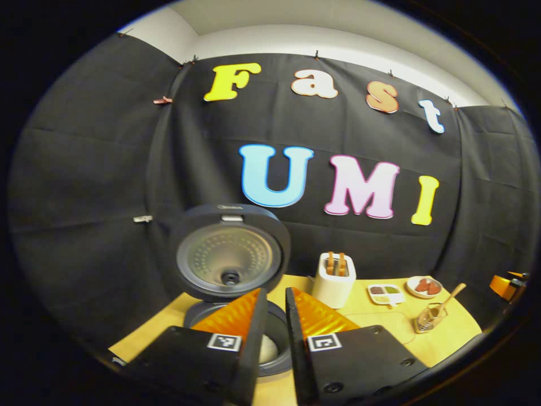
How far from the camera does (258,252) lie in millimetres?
325

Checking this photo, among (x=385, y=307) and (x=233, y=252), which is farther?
(x=385, y=307)

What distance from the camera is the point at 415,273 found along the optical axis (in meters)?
0.739

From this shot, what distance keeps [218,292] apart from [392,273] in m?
0.924

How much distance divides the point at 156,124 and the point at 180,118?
0.481 feet

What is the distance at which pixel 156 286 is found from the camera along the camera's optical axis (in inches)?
31.27

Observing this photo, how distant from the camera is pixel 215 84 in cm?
77.6

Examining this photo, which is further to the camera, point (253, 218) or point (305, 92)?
point (305, 92)

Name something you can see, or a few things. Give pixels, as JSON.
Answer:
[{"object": "table", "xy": [439, 344]}]

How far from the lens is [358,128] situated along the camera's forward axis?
2.356ft

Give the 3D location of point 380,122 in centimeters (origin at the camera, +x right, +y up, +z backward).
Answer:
(54.5, 45.9, -69.1)

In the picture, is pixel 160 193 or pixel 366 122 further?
pixel 160 193

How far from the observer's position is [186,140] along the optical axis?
791 millimetres

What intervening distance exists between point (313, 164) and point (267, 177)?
21.9 centimetres

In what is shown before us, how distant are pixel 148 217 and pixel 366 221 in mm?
1088

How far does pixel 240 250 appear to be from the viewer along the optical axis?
0.312 m

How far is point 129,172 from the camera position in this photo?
2.149ft

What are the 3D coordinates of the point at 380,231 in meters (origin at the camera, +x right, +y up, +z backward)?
(0.543, -0.157, -0.760)
